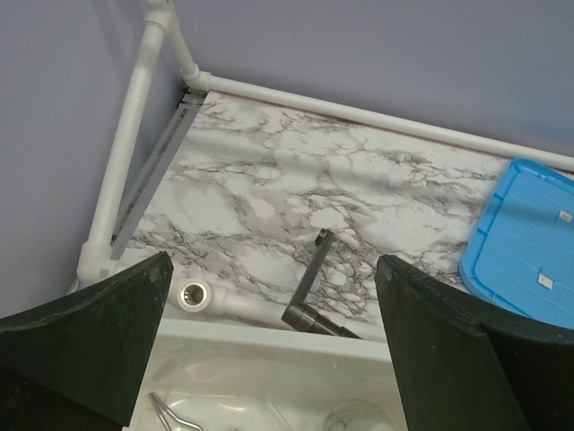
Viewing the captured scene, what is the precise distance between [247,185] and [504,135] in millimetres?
494

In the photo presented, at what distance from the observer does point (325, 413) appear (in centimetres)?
37.8

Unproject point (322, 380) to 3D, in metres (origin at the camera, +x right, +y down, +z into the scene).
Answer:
(0.030, 0.145, 0.317)

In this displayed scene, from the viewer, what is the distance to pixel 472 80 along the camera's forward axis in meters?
0.577

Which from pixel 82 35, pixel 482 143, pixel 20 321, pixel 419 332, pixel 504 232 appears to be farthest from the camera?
pixel 482 143

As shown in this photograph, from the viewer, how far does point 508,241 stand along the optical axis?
549 mm

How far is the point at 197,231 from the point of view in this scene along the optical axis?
0.500 meters

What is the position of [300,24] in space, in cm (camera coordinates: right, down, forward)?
(1.7, -31.1, 55.7)

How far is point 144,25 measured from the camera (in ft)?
1.531

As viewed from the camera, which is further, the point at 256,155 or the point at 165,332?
the point at 256,155

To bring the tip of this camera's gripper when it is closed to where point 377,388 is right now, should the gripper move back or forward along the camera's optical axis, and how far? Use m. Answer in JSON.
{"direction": "forward", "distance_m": 0.163}

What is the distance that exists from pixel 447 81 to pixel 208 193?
0.438m

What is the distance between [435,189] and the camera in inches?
23.73

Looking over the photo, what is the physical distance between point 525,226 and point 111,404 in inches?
25.34

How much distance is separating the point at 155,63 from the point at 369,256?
400 millimetres

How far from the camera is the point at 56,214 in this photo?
416 mm

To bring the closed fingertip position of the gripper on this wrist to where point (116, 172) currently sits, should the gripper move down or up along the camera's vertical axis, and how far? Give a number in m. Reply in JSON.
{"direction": "up", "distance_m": 0.077}

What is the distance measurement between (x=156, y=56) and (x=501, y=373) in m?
0.522

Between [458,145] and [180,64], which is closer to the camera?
[180,64]

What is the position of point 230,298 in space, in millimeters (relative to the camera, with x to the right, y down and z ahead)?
(-70, 93, 417)

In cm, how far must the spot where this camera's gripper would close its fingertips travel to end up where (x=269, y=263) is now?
33.9

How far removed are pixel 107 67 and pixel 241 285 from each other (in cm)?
32.7

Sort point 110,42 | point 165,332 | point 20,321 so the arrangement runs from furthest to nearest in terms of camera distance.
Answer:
point 110,42
point 165,332
point 20,321

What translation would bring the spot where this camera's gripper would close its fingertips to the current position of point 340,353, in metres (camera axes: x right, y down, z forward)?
(0.044, 0.078, 0.106)

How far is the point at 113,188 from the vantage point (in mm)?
434

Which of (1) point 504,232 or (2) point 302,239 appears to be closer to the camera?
(2) point 302,239

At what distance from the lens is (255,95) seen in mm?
662
